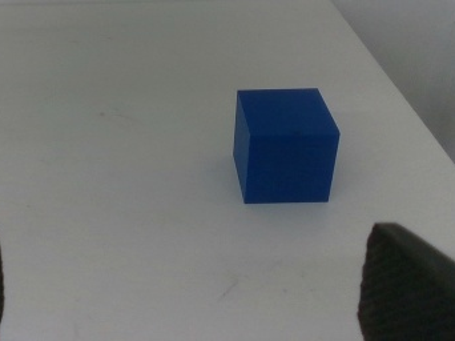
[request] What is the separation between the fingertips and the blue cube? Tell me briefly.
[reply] Distance from the fingertips to the blue cube: 23.4 centimeters.
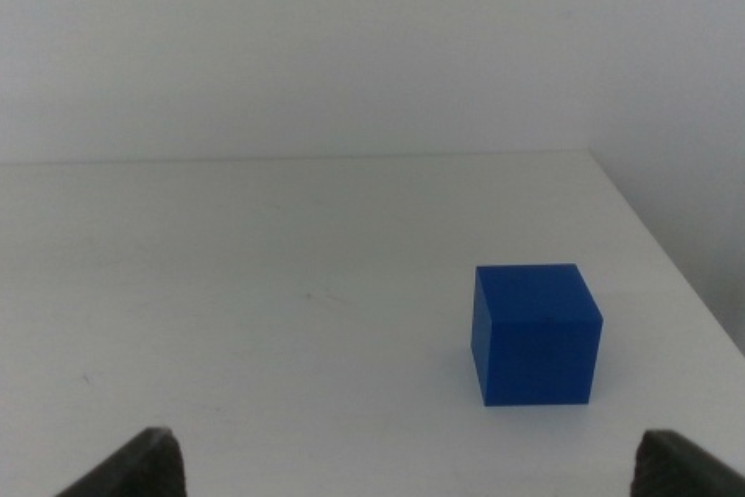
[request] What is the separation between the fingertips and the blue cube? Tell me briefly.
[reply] Distance from the fingertips to the blue cube: 23.4 centimeters.
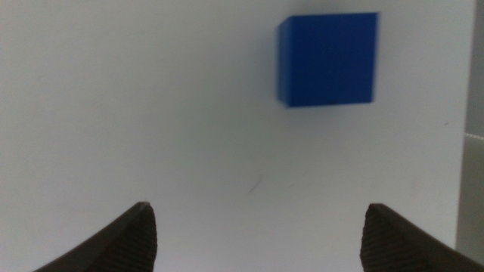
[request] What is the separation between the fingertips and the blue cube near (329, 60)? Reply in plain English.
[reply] Distance from the fingertips to the blue cube near (329, 60): 12.1 centimeters.
